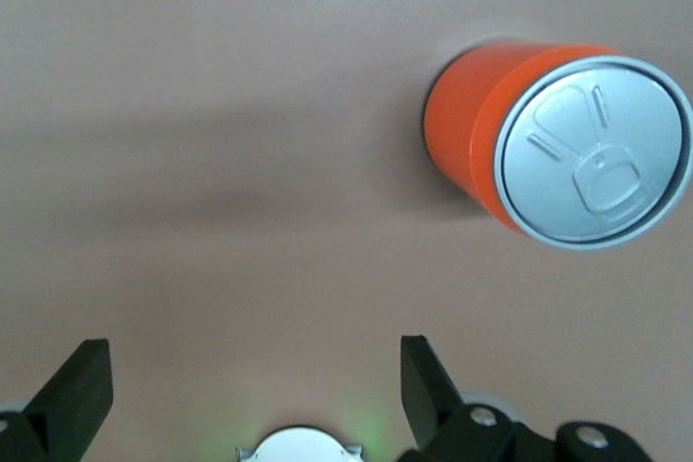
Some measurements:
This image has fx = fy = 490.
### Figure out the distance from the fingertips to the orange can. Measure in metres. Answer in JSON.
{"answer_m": 0.346}

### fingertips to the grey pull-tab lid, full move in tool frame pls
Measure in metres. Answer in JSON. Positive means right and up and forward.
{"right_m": 0.265, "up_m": 0.044, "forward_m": 0.245}

